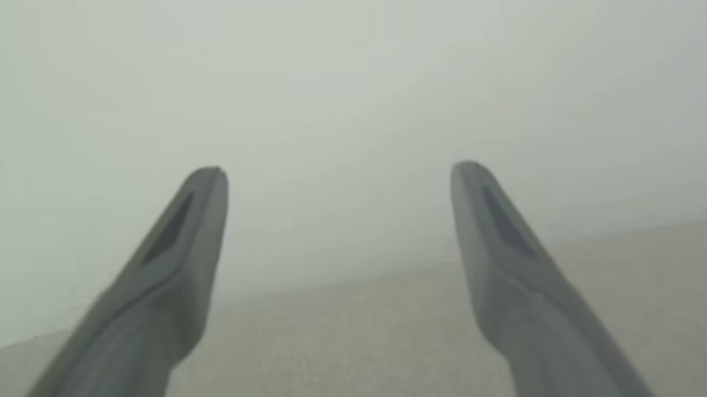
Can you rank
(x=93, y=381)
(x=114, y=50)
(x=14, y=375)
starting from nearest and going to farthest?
(x=93, y=381)
(x=14, y=375)
(x=114, y=50)

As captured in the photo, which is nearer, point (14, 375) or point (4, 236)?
point (14, 375)

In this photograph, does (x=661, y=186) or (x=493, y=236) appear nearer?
(x=493, y=236)

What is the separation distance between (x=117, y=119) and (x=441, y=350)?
1.388ft

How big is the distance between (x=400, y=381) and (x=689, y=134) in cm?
47.9

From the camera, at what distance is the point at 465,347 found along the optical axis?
0.38 m

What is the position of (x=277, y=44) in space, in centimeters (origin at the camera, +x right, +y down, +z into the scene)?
(-7.9, -16.1, 57.9)

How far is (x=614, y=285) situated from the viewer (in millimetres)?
419

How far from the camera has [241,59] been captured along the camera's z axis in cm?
58.4

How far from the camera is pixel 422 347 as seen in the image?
38.9cm

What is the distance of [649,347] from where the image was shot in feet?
1.15

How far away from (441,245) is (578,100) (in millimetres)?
227

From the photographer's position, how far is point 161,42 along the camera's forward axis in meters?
0.57

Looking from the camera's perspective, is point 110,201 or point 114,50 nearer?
point 114,50

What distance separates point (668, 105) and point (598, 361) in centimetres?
64.6

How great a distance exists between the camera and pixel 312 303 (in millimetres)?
470

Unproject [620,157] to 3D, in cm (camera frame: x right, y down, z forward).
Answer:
(30.4, -4.7, 63.7)

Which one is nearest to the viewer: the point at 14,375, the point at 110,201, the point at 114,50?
the point at 14,375

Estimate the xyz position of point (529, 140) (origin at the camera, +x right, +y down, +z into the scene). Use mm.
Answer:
(196, -65, 626)

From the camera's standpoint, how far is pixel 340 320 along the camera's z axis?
442 millimetres

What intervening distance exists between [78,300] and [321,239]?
0.30m

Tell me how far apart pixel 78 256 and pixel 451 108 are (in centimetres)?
45.8

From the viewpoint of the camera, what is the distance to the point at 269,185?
2.093 feet
